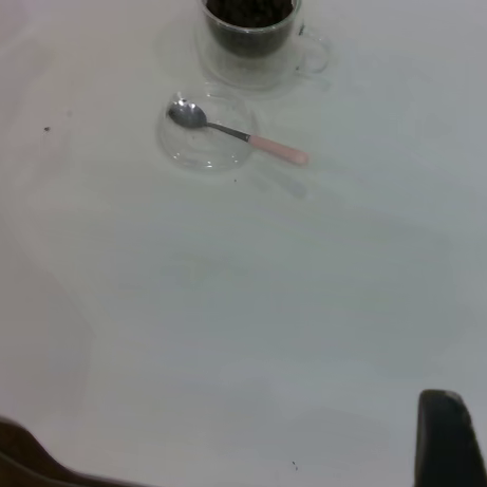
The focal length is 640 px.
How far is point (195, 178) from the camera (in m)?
0.546
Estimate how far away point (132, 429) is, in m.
0.445
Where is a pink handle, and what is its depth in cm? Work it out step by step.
Location: (294, 155)
Edges: (249, 139), (307, 161)
Apparent size = √((307 - 249)² + (161 - 139)²) = 62 px
True size ≈ 5.6 cm
Depth = focal length × true size / apparent size = 640 × 5.6 / 62 = 57.8 cm
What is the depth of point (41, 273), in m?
0.493
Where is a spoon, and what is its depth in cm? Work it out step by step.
Location: (186, 113)
Edges: (169, 106), (299, 164)
Apparent size = √((299 - 169)² + (164 - 106)²) = 142 px
True size ≈ 12.7 cm
Depth = focal length × true size / apparent size = 640 × 12.7 / 142 = 57.2 cm
